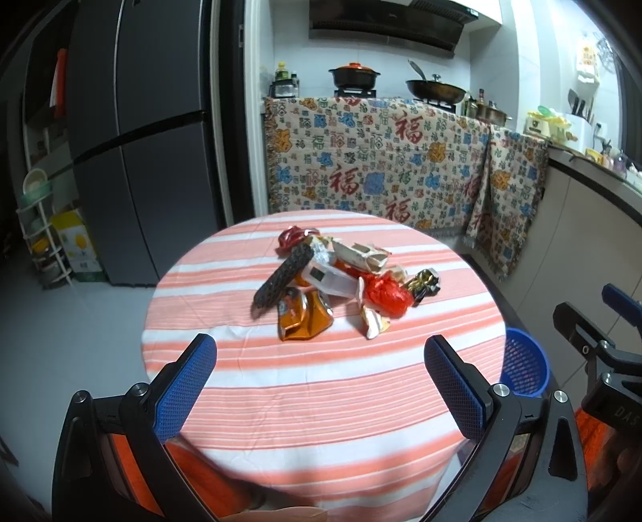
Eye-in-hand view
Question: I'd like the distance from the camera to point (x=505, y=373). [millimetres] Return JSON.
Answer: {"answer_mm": 587}

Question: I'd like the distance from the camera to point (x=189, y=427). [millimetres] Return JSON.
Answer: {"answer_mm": 206}

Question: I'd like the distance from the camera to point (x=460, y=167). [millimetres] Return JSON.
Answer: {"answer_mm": 868}

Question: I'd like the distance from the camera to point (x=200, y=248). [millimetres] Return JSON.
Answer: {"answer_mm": 516}

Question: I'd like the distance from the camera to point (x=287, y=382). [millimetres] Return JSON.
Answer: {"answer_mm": 271}

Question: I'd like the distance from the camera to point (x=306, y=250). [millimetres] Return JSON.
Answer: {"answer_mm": 353}

